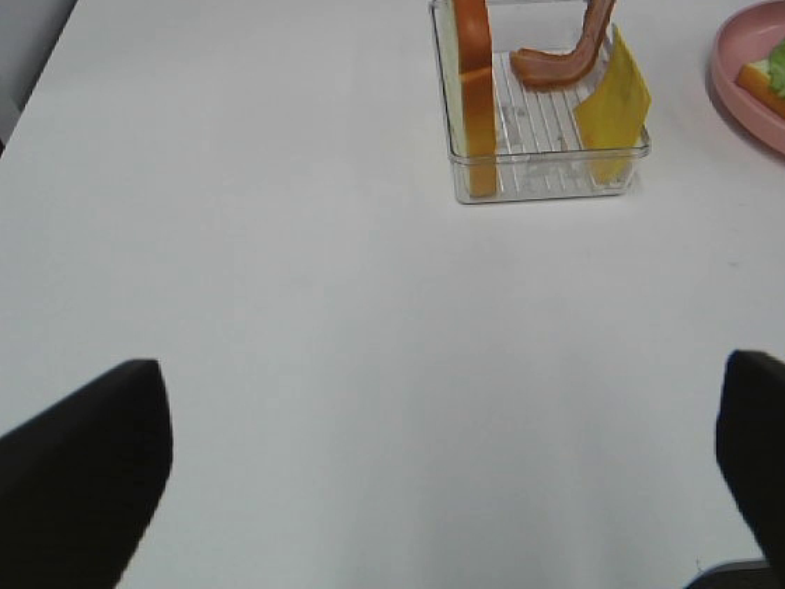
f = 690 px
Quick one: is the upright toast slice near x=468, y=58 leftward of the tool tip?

nope

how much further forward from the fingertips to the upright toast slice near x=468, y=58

Roughly 0.319 m.

